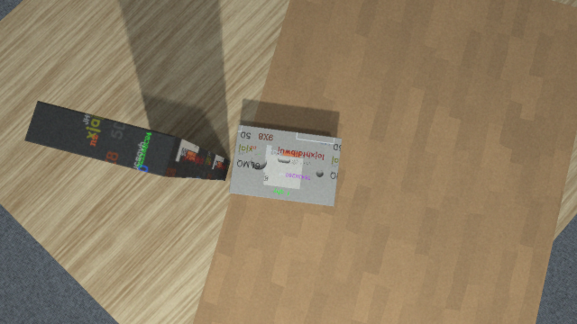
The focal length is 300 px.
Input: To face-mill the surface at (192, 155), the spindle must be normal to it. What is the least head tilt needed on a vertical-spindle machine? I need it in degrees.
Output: 90 deg
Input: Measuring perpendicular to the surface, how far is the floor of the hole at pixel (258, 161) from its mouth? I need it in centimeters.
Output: 0.6 cm
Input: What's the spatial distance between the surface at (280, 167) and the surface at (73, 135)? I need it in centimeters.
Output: 15.4 cm
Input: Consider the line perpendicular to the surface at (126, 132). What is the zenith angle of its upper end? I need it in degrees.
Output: 0 deg
